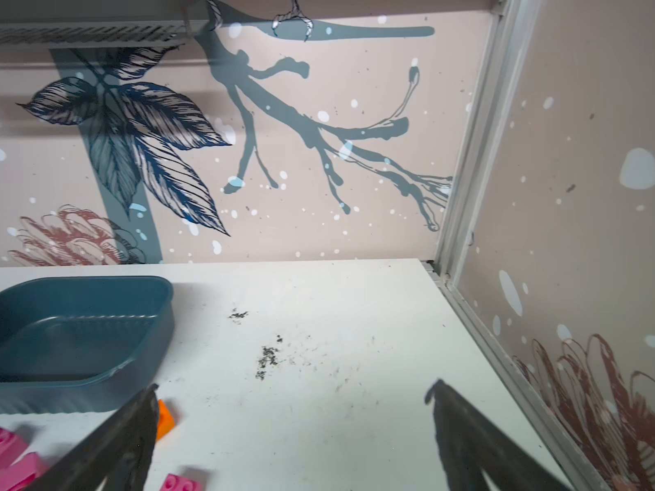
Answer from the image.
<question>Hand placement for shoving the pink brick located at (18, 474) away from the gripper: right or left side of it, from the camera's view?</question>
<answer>right</answer>
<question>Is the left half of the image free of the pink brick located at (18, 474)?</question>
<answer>no</answer>
